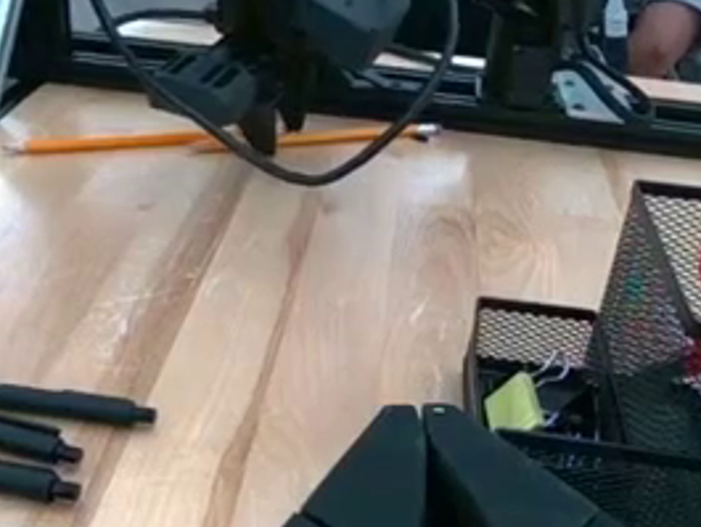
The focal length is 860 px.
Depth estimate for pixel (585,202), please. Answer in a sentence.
That's 21.7in.
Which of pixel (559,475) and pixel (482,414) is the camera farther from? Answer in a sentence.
I'd go with pixel (482,414).
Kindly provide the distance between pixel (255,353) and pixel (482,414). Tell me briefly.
Best guess: 4.3in.
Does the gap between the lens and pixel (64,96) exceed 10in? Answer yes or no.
yes
